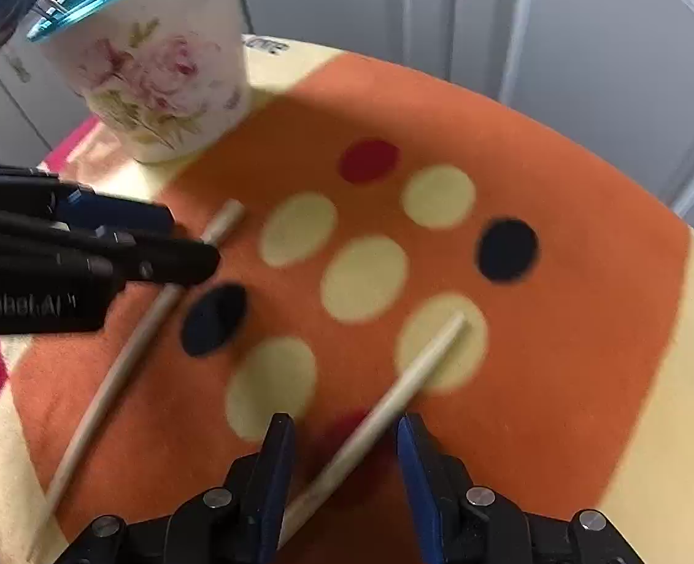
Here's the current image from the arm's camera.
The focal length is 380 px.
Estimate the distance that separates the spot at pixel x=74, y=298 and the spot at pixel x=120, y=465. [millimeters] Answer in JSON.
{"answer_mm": 88}
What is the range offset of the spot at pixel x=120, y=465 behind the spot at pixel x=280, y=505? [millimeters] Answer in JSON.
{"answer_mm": 41}
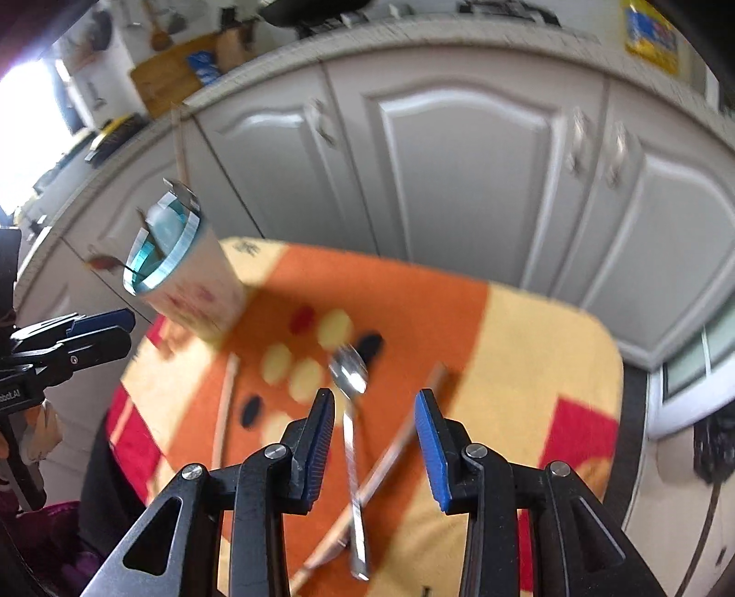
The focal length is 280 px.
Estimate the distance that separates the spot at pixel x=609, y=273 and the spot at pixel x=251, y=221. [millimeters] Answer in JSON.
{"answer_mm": 1025}
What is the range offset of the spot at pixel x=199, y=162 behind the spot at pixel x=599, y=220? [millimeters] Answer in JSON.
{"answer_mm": 248}
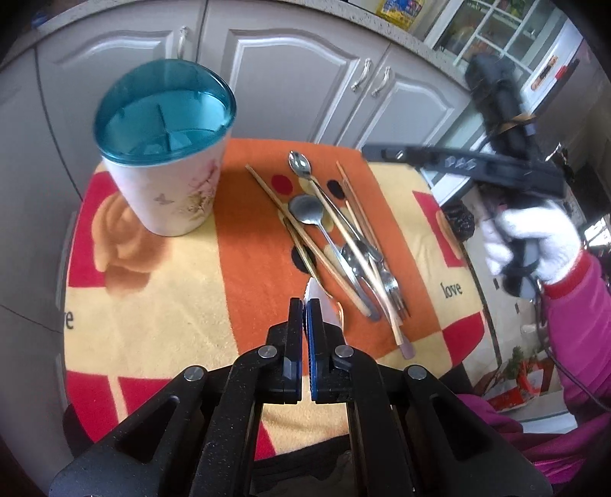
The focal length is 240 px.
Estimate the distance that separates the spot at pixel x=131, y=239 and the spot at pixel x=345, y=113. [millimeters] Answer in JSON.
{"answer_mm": 647}
